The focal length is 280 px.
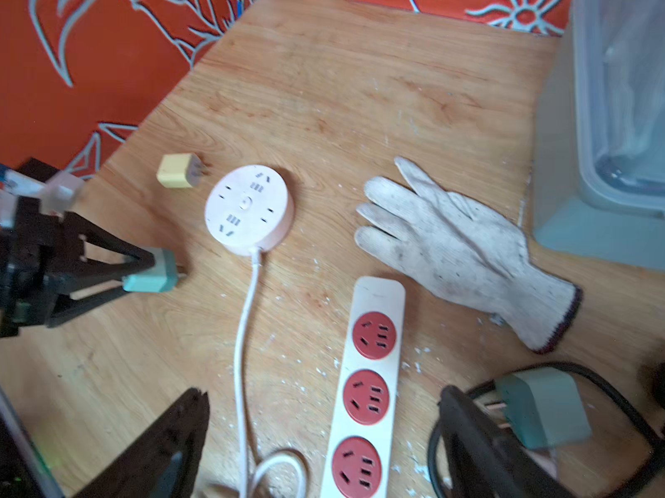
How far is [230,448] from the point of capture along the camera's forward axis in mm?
252

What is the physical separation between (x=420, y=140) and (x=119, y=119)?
50.8cm

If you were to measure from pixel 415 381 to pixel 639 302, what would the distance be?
201 millimetres

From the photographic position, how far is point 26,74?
36.1cm

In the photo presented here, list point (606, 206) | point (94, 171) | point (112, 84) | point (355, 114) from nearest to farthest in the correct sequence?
point (606, 206), point (355, 114), point (112, 84), point (94, 171)

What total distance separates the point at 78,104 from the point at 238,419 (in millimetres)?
505

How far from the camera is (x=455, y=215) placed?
0.950ft

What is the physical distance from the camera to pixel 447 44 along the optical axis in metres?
0.409

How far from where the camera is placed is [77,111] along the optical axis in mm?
422

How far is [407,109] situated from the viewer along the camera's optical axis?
37.3 cm

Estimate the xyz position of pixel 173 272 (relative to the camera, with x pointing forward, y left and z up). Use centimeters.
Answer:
(30.7, 17.9, -2.5)

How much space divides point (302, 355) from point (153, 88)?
527mm

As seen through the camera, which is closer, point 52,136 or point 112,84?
point 52,136

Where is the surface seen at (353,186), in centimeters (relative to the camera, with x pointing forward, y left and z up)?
(33.9, -2.5, 7.1)

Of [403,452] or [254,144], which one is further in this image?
[254,144]

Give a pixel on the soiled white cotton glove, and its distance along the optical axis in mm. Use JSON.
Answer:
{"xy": [457, 250], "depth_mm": 268}

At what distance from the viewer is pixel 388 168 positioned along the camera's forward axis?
1.118 ft

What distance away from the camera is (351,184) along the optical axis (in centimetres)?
34.0
